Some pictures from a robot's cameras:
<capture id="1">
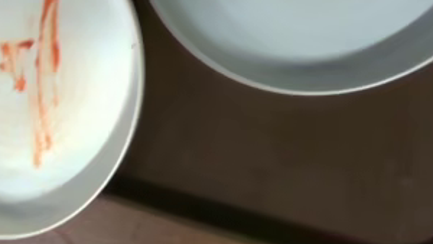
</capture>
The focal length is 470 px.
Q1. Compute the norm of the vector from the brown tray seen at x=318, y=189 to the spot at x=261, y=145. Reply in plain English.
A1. It's about 3.8 centimetres.

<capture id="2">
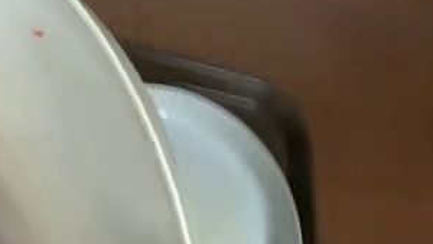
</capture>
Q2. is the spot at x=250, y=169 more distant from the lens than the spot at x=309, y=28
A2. nope

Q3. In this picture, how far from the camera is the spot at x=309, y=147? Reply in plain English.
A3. Somewhere near 38.1 centimetres.

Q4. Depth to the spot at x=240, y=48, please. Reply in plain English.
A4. It's roughly 39.9 centimetres from the lens.

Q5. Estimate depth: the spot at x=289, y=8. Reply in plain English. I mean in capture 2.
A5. 45.1 centimetres.

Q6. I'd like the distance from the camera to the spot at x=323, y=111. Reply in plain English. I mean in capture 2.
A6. 41.5 centimetres.

